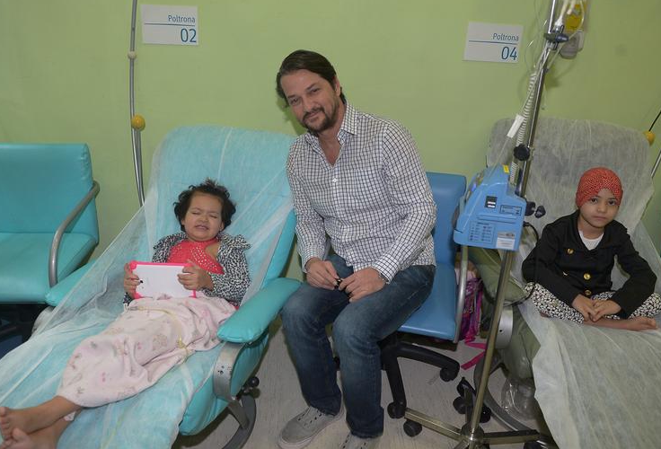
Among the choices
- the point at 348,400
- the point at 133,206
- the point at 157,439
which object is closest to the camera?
the point at 157,439

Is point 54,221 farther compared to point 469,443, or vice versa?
point 54,221

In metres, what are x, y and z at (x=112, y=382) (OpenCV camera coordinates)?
(-0.61, 0.44, 1.25)

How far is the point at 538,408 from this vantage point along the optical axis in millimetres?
1823

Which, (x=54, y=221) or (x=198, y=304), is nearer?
(x=198, y=304)

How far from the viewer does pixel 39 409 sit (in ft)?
3.76

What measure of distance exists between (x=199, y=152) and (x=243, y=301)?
2.23 feet

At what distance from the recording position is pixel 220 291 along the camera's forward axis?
5.42 feet

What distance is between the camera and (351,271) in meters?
1.76

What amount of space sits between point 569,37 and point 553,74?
3.08ft

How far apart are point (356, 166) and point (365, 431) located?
0.92 m

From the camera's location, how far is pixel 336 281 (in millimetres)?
1623

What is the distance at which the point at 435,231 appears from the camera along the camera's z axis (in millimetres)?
1949

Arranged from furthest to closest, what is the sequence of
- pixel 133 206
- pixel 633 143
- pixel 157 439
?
pixel 133 206 → pixel 633 143 → pixel 157 439

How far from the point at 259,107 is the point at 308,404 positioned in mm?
1298

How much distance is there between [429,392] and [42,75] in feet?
7.27

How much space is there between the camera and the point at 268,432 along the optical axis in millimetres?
1718

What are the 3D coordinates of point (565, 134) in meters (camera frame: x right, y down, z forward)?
(0.96, -0.37, 1.86)

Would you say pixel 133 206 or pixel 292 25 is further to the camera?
pixel 133 206

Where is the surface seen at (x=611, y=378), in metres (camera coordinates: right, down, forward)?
(0.85, 0.46, 1.37)

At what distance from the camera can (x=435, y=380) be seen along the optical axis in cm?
203

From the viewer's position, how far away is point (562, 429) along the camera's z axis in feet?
4.22

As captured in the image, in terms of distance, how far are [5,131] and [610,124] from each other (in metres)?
2.69
